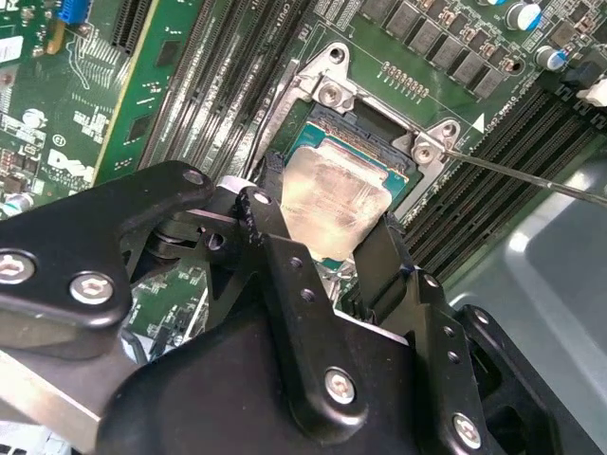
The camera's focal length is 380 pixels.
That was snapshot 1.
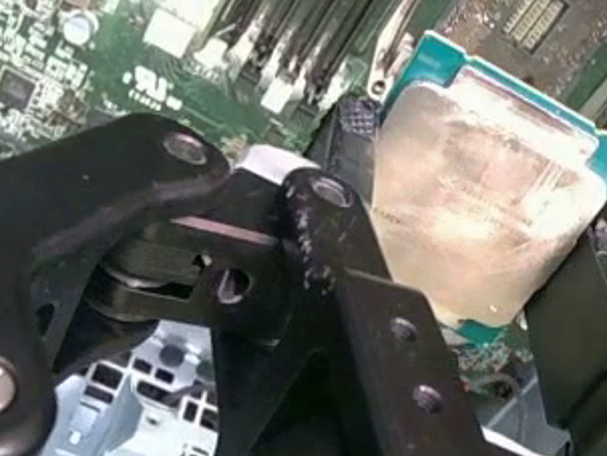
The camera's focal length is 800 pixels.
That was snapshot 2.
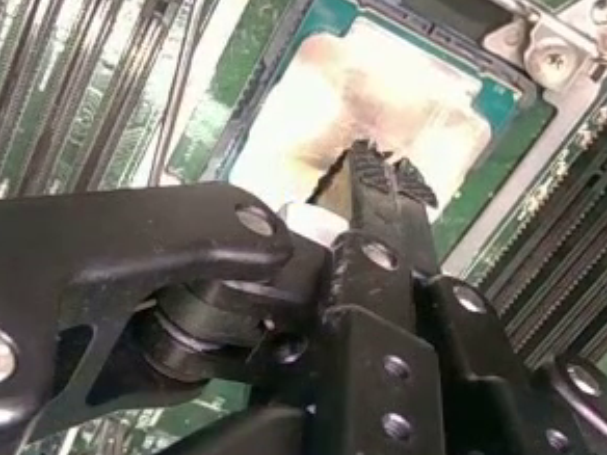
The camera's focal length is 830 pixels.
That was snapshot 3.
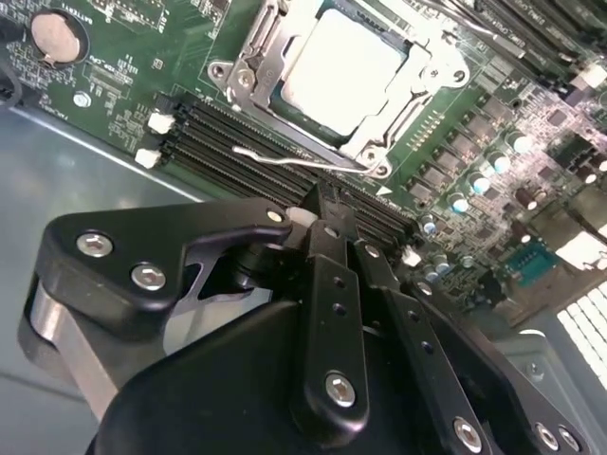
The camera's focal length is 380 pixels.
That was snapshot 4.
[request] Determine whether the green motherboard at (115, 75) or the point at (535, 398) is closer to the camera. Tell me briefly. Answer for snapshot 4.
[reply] It's the point at (535, 398).
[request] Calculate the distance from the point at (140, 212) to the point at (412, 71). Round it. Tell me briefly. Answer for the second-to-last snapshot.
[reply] 7 centimeters
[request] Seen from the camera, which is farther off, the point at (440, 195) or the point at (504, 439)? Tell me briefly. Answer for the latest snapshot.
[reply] Farther: the point at (440, 195)
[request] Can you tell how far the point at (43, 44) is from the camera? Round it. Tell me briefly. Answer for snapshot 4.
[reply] Approximately 16 centimeters.
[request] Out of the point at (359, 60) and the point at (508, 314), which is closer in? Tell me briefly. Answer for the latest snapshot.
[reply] It looks like the point at (359, 60) is nearer.
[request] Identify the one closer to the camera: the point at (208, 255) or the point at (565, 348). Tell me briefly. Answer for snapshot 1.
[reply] The point at (208, 255) is closer.
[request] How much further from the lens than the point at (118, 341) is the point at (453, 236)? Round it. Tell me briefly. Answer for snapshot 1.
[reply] It's 12 centimeters deeper.
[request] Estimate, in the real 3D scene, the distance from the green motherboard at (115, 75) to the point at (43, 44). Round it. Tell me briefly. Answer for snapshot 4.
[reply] ~3 centimeters
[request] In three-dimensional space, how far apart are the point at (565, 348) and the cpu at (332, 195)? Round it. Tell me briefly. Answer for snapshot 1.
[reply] My estimate is 11 centimeters.
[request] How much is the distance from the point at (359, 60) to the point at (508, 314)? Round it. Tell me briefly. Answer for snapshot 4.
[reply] About 17 centimeters, straight-line.
